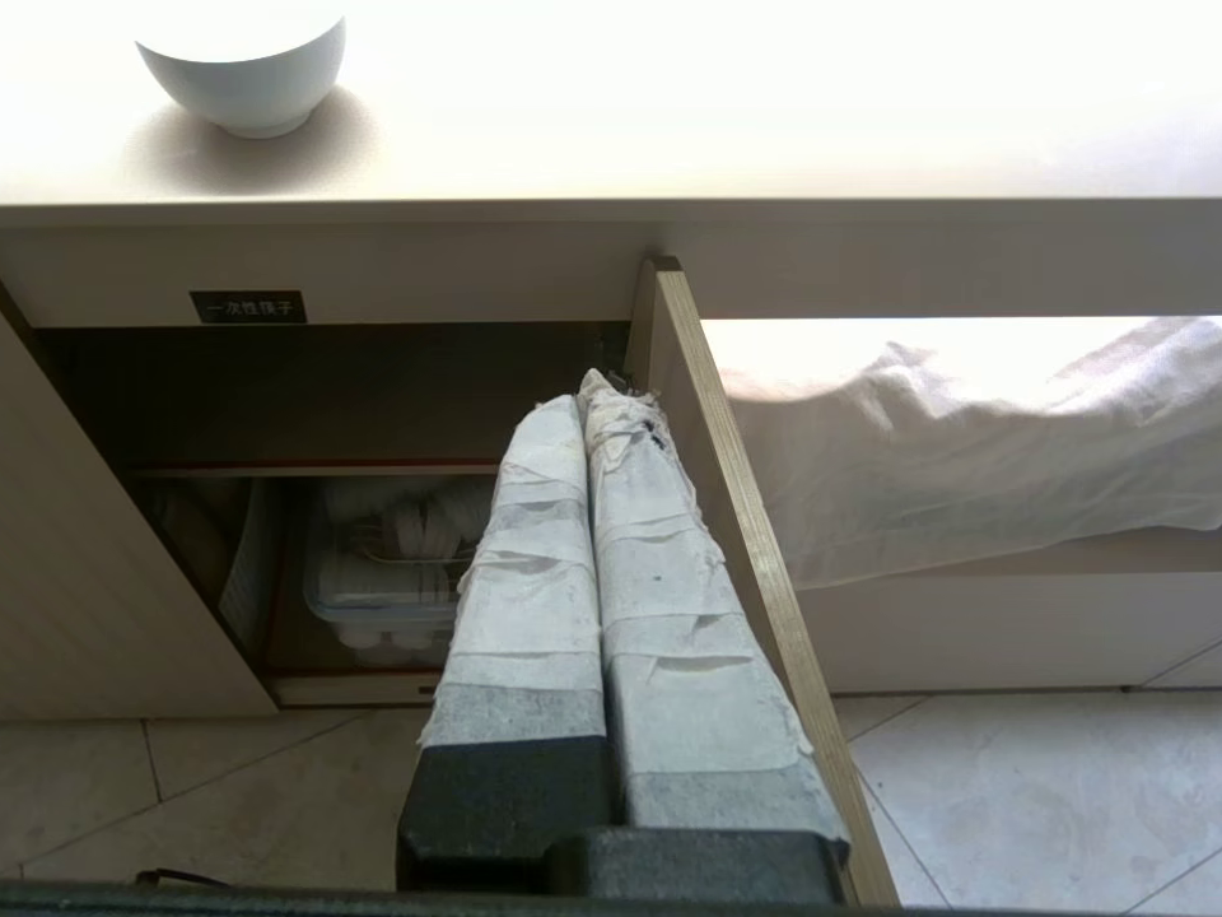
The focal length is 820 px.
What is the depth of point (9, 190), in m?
0.426
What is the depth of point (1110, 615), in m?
1.002
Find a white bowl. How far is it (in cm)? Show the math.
Location: (273, 71)
Opposite edges: (149, 69), (337, 69)
Apparent size = 337 − 149 = 188 px
True size ≈ 9.4 cm
Depth = focal length × true size ÷ apparent size = 820 × 9.4 ÷ 188 = 41.0 cm
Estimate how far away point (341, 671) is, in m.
1.128
